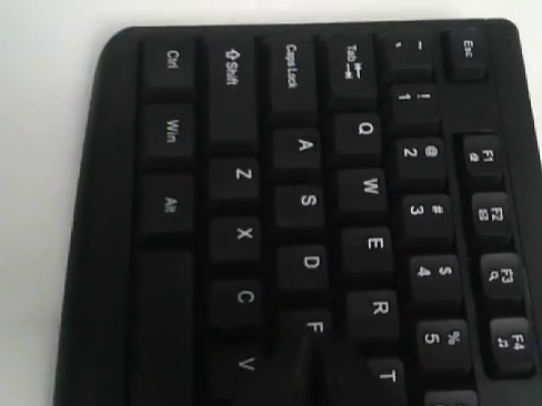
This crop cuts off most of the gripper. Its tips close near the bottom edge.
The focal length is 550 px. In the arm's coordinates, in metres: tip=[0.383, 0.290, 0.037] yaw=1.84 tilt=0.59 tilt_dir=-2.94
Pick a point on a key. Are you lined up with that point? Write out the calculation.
Key: pixel (233, 132)
Where the gripper would land: (306, 392)
Offset right in the picture ≈ -0.023 m
Offset up in the picture ≈ 0.077 m
Picture right, in the arm's axes = (cos(yaw), sin(yaw)) = (cos(1.84), sin(1.84)) = (-0.266, 0.964)
Picture up, in the arm's axes = (-sin(yaw), cos(yaw)) = (-0.964, -0.266)
Move = offset right × picture right + offset up × picture up = -0.023 × (-0.266, 0.964) + 0.077 × (-0.964, -0.266) = (-0.068, -0.043) m
Goal = tip + move = (0.383, 0.290) + (-0.068, -0.043) = (0.315, 0.247) m
Distance to move = √((-0.068)² + (-0.043)²) = 0.080 m
Lined up (within 0.02 m)? 0.080 ≥ 0.02, so no
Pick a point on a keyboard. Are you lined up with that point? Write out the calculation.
Keyboard: pixel (334, 180)
Where the gripper would land: (306, 392)
Offset right in the picture ≈ 0.008 m
Offset up in the picture ≈ 0.062 m
Picture right, in the arm's axes = (cos(yaw), sin(yaw)) = (cos(1.84), sin(1.84)) = (-0.266, 0.964)
Picture up, in the arm's axes = (-sin(yaw), cos(yaw)) = (-0.964, -0.266)
Move = offset right × picture right + offset up × picture up = 0.008 × (-0.266, 0.964) + 0.062 × (-0.964, -0.266) = (-0.062, -0.009) m
Goal = tip + move = (0.383, 0.290) + (-0.062, -0.009) = (0.321, 0.281) m
Distance to move = √((-0.062)² + (-0.009)²) = 0.063 m
Lined up (within 0.02 m)? 0.063 ≥ 0.02, so no
